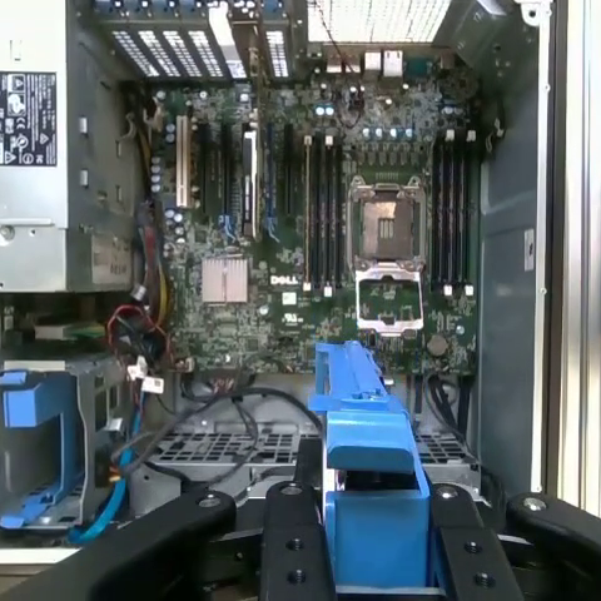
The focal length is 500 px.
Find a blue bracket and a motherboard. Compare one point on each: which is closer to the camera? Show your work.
Blue bracket: at (35, 397), depth: about 35.8 cm
Motherboard: at (317, 199), depth: about 49.1 cm
Depths: 35.8 < 49.1
Closer to the camera: blue bracket
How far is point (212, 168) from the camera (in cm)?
49.0
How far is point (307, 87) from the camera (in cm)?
48.7
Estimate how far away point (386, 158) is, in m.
0.49
